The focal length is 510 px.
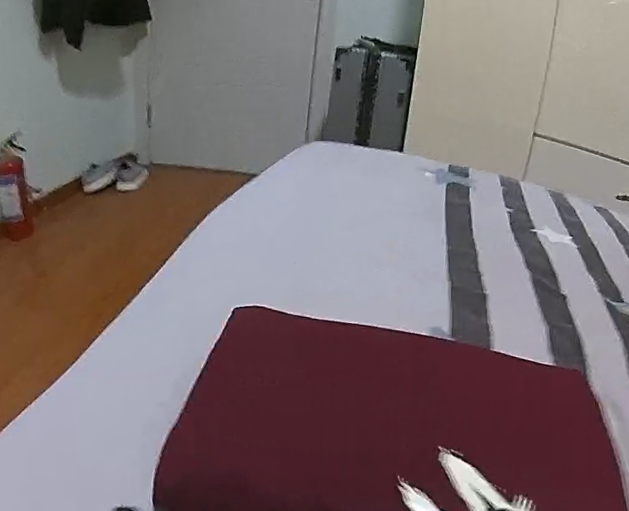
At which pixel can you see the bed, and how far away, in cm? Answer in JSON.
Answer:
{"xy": [310, 237], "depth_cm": 62.3}

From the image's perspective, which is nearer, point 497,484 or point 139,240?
point 497,484

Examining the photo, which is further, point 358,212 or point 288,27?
point 288,27

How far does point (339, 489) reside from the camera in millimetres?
249

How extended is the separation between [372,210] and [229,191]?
152.7 cm

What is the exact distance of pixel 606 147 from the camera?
4.729 ft

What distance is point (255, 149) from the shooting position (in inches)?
90.62

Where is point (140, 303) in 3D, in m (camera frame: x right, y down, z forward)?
(-0.164, 0.040, 0.464)

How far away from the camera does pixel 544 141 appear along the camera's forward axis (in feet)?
4.897

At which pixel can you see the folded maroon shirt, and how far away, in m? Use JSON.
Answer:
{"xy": [386, 437], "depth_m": 0.285}

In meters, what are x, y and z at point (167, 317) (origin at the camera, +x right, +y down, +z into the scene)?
(-0.132, 0.052, 0.446)

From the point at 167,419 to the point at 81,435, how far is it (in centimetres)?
6.3

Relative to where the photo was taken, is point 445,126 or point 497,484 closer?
point 497,484

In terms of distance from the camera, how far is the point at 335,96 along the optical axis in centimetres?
173.2

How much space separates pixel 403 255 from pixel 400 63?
1.220 metres

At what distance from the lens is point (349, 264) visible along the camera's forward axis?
1.864 feet

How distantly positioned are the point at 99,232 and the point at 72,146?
0.529m

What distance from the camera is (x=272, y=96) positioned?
2.188 meters

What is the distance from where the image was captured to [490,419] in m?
0.310
